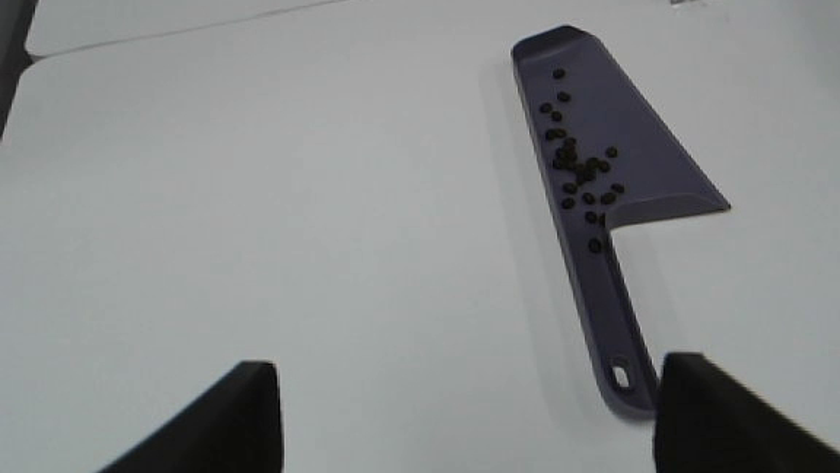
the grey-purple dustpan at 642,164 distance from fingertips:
16.4in
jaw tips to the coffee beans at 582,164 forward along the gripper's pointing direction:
15.4in
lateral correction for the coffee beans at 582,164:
right
